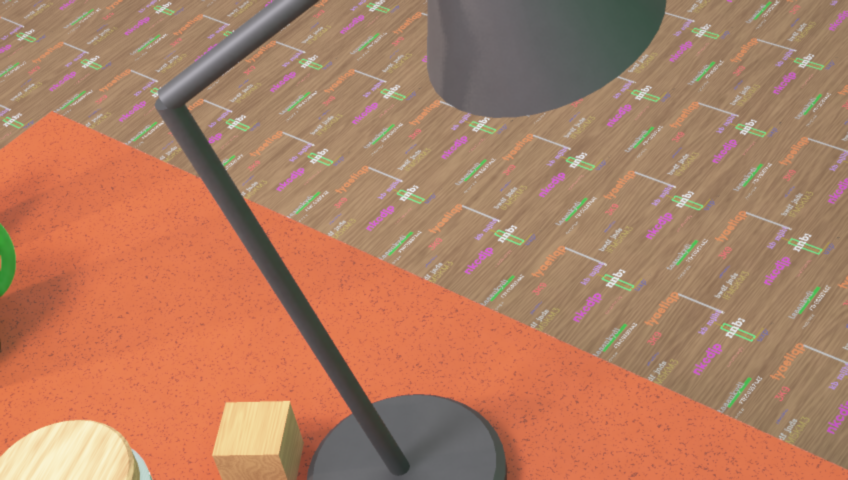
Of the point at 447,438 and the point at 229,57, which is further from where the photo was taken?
the point at 447,438

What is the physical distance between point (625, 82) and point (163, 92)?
1803 millimetres

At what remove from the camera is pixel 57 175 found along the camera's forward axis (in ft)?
3.618

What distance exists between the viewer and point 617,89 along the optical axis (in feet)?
7.704

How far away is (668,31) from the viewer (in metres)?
2.442

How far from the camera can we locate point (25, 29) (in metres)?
2.760

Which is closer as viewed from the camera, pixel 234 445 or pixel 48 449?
pixel 48 449

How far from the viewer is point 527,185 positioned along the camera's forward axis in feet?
7.249

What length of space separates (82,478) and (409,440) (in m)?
0.210

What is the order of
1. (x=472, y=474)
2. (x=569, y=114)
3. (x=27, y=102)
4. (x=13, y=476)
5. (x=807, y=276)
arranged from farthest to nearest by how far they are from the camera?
(x=27, y=102) → (x=569, y=114) → (x=807, y=276) → (x=472, y=474) → (x=13, y=476)

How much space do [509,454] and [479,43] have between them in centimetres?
31.9

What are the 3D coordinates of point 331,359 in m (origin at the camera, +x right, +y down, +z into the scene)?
(-0.048, 0.062, 0.746)

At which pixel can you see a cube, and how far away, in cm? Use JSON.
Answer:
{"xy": [258, 442], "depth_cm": 82.5}

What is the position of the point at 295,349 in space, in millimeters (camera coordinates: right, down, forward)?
(-83, 71, 929)

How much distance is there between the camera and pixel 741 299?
1970 millimetres

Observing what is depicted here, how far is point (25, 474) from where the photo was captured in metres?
0.706

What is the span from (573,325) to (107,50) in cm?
114.8

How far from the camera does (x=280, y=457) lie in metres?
0.820
